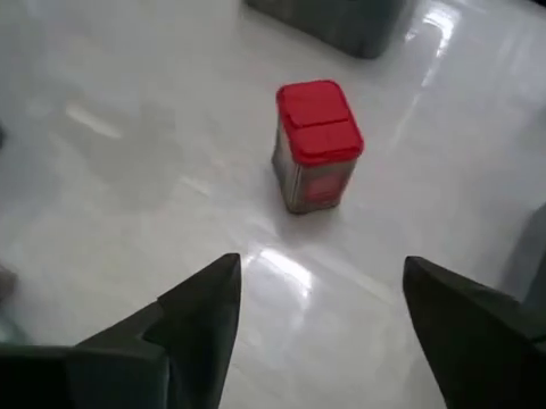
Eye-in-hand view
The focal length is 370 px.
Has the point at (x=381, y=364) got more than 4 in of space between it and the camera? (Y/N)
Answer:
Y
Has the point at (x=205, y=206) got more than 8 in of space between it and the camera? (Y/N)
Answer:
Y
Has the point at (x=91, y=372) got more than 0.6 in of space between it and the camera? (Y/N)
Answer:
Y
